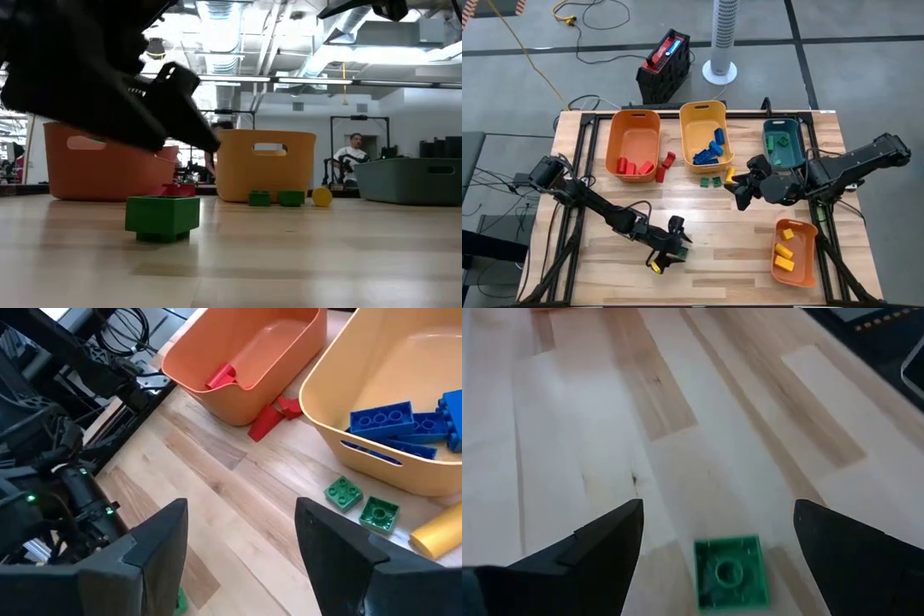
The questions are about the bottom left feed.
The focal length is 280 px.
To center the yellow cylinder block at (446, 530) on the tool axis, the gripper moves 216 mm right and 98 mm down.
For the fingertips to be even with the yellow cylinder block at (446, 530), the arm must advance 132 mm.
